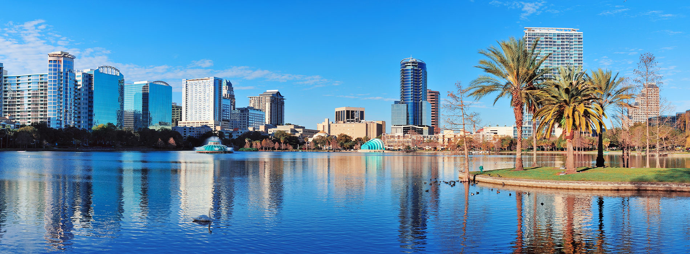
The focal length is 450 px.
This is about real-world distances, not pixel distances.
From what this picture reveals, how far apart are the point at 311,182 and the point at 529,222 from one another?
77.9ft

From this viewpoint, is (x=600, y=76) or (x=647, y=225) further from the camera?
(x=600, y=76)

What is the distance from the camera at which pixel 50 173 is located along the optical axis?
161 feet

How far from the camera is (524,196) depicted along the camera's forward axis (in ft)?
95.5

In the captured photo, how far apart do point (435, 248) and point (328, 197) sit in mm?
14222

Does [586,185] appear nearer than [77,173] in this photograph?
Yes

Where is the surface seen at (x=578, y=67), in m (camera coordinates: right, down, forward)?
(21.82, -5.58, 42.03)

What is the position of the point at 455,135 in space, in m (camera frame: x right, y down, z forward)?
(11.48, 0.93, 46.88)

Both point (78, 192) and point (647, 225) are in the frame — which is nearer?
point (647, 225)

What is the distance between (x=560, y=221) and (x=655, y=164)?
6007 cm

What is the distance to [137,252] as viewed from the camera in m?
15.6

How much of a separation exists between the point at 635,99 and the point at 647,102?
11026 millimetres

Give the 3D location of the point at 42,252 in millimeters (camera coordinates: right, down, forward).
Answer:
(-10390, 4307, 15453)

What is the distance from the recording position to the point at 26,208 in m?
24.4

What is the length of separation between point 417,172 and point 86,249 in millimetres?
43408

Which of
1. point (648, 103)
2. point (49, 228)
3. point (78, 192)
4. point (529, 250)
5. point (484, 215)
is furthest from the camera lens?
point (648, 103)

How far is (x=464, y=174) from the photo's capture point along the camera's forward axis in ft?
131

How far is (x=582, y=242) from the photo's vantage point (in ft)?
55.5

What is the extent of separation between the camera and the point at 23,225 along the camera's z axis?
19.8m

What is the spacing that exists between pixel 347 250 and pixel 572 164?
1040 inches

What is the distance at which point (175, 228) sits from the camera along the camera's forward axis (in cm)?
1952

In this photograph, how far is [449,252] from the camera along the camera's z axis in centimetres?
1560

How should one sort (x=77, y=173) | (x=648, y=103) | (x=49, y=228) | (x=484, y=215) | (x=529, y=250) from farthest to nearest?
(x=77, y=173) > (x=648, y=103) > (x=484, y=215) > (x=49, y=228) > (x=529, y=250)
